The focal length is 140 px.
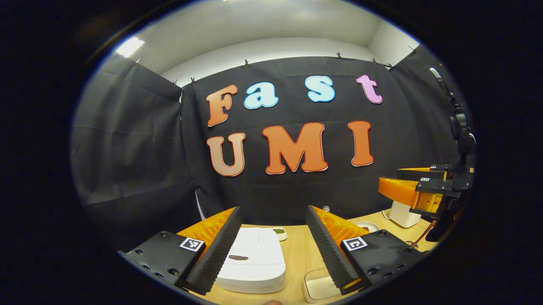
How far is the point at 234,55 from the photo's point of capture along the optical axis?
0.945 m

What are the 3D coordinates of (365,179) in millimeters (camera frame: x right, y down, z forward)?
(548, 164, 647)

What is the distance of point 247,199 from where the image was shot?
2.801 ft

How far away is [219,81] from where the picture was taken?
0.938 metres

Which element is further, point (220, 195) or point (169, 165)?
point (220, 195)

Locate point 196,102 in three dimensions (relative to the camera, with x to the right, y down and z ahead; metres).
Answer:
(-0.679, -0.531, 0.989)

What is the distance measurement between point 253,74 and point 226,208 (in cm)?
118.7

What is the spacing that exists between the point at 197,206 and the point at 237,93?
42.70 inches

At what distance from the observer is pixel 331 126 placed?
0.708 meters

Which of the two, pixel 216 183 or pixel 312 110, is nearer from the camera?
pixel 312 110

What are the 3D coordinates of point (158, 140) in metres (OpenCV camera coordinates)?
(-0.790, -0.113, 0.687)

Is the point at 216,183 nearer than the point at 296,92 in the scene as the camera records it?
No

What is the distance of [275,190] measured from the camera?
0.801m

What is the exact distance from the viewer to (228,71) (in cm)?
91.9

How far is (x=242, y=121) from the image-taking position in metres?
0.859

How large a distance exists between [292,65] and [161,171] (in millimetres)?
1238

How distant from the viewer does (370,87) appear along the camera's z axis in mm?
636

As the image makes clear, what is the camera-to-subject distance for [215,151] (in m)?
0.922

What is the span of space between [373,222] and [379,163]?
402mm

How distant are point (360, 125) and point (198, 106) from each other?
1233 millimetres

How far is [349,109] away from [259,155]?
64.7 cm
